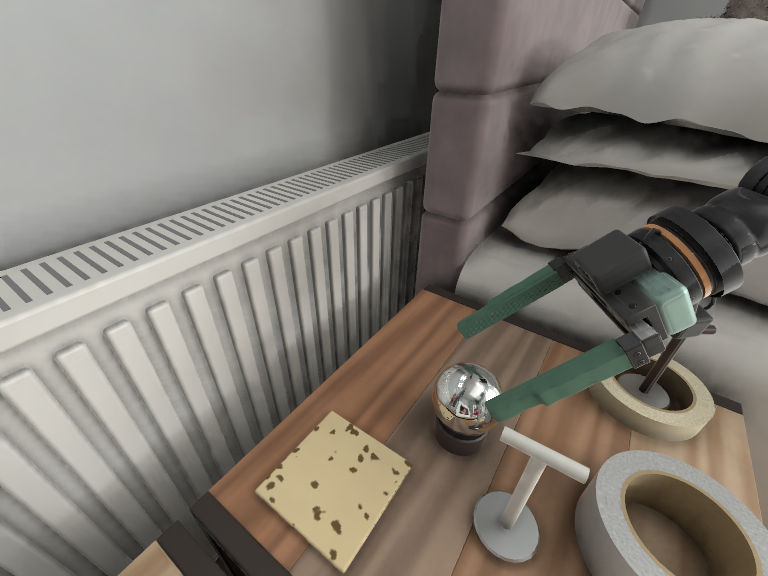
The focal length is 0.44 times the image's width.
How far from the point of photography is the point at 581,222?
0.522 metres

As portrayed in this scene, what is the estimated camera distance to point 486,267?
54.0 cm

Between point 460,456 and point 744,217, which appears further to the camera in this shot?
point 460,456

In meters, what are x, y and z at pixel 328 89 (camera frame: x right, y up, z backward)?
(-0.083, 0.297, -0.527)

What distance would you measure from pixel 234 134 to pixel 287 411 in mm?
394

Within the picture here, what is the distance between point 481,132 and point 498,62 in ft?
0.246

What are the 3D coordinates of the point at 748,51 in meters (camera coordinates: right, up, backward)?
(0.388, 0.252, -0.375)

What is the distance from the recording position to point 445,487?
0.313 meters

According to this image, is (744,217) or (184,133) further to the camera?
(184,133)

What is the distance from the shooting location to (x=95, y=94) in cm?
31.1

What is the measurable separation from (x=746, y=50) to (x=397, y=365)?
0.511 m

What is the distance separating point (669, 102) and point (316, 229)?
437 millimetres

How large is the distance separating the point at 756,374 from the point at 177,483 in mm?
681

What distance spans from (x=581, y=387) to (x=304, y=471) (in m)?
0.241

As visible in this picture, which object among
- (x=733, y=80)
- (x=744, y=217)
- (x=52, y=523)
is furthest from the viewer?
(x=733, y=80)

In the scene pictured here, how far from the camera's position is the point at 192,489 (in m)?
0.439

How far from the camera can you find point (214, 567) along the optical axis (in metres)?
0.261

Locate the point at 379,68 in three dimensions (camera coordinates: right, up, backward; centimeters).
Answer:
(-0.8, 37.6, -60.4)

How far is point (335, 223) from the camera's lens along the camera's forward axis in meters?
0.478

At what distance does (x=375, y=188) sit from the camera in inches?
21.35

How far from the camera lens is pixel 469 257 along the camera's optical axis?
558mm

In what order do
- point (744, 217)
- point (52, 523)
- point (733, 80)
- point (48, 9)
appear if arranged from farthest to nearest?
1. point (733, 80)
2. point (52, 523)
3. point (48, 9)
4. point (744, 217)

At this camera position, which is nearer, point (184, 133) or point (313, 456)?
point (313, 456)
